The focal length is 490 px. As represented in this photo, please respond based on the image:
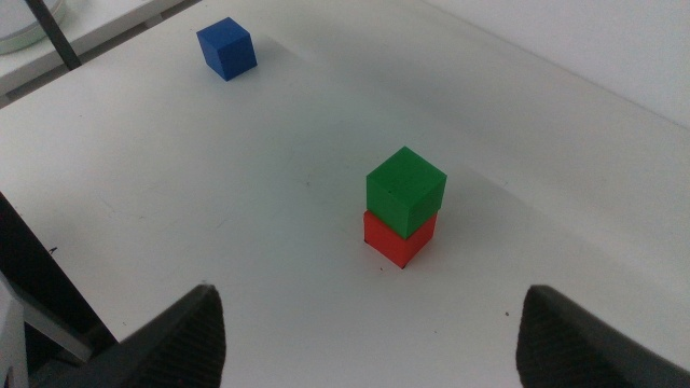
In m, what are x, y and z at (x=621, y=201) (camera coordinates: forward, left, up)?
(0.516, -0.299, -0.005)

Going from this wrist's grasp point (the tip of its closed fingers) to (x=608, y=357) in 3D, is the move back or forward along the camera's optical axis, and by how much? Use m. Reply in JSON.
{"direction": "back", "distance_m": 0.036}

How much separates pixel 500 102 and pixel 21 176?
22.76 inches

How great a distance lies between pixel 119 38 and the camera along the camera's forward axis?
772mm

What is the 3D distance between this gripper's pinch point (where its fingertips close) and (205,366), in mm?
39

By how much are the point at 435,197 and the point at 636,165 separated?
0.28 metres

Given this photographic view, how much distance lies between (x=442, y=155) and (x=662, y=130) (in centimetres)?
26.4

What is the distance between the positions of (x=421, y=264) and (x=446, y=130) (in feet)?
0.61

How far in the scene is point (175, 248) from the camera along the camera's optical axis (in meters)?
0.50

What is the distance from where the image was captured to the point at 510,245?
487 millimetres

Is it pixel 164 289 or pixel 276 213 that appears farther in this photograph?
pixel 276 213

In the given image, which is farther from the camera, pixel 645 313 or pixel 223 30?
pixel 223 30

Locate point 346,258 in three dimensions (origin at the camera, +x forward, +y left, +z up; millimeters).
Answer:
(483, -9, -61)

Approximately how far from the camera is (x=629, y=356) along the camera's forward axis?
0.08 m

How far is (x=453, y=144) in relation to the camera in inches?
22.45

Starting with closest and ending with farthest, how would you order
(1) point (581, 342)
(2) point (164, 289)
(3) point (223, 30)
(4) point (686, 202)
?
(1) point (581, 342), (2) point (164, 289), (4) point (686, 202), (3) point (223, 30)

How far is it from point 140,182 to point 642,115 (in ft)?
1.95

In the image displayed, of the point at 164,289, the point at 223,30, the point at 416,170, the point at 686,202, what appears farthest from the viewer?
the point at 223,30

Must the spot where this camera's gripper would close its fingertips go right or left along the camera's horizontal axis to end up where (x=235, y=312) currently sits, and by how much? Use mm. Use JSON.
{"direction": "left", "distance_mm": 102}

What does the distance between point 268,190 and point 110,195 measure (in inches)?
6.91

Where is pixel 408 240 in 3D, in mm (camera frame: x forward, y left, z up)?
(441, -64, -40)

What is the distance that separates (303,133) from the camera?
0.59 metres

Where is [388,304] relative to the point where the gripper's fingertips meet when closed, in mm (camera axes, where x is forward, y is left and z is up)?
(333, -40, -68)

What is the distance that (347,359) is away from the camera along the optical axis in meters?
0.42

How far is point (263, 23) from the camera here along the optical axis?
0.72 meters

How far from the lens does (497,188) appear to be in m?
0.53
